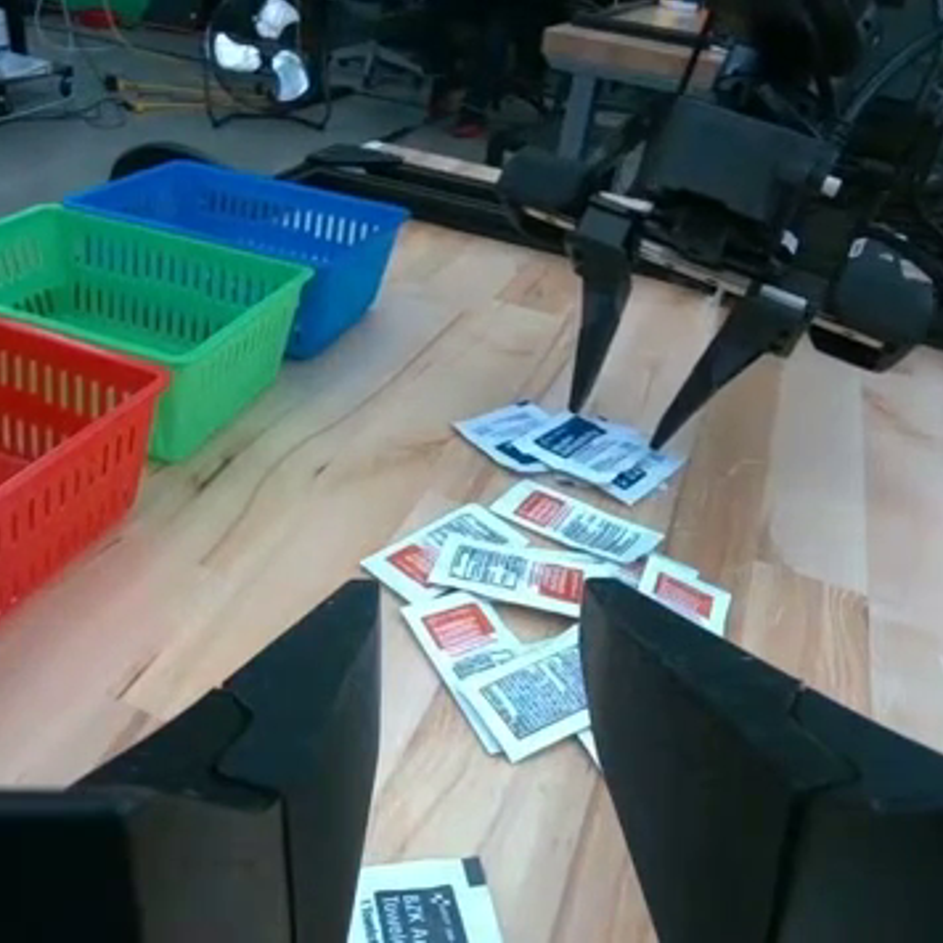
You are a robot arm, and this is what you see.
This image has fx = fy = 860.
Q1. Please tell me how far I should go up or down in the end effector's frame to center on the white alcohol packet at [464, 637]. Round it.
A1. down 4 inches

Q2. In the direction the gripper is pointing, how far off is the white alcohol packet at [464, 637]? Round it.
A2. 6 inches

